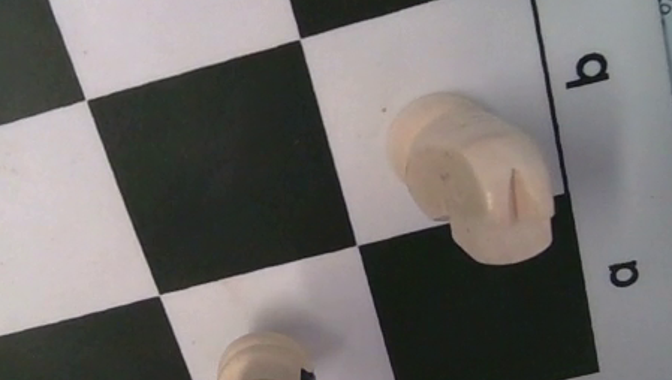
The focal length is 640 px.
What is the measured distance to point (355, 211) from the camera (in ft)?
0.37

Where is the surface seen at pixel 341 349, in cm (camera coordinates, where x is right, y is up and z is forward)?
(0.1, -3.0, 12.2)

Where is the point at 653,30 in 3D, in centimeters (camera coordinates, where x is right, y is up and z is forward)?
(5.0, 2.5, 10.9)

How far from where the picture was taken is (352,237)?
11.5 cm

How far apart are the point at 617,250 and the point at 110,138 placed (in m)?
0.09

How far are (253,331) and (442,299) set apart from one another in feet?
0.12

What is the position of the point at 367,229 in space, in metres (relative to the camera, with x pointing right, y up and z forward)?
(0.005, -0.007, 0.115)

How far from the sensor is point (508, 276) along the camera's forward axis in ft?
0.39

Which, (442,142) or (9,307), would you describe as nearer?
(442,142)

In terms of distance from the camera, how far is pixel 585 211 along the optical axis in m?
0.12

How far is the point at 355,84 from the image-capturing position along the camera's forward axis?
0.11m

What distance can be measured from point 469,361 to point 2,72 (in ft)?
0.32

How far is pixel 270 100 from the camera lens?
0.11 m

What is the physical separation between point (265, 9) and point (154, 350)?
0.215 ft

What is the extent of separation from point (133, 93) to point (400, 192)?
0.05 metres

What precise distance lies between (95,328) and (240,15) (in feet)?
0.21

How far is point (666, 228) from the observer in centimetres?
11.8

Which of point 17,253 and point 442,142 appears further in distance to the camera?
point 17,253

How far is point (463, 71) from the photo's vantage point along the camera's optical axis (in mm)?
108

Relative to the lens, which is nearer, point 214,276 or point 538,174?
point 538,174

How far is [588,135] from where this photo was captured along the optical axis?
0.11 metres
